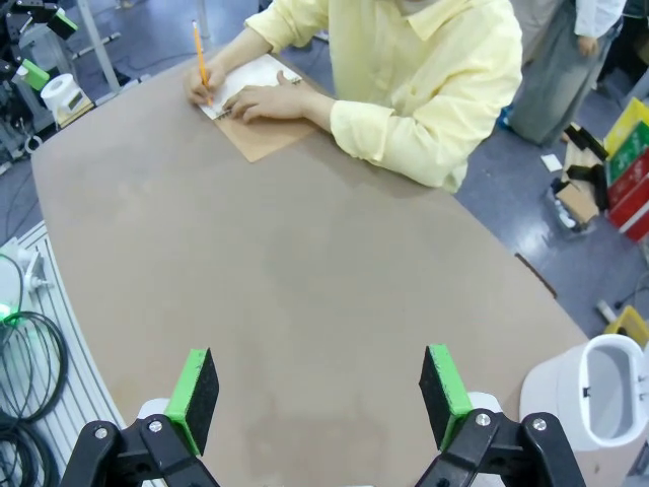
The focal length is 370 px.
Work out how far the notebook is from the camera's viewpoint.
627 mm
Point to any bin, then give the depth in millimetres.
column 598, row 401, 380 mm
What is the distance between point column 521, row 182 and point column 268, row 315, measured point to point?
1857 mm
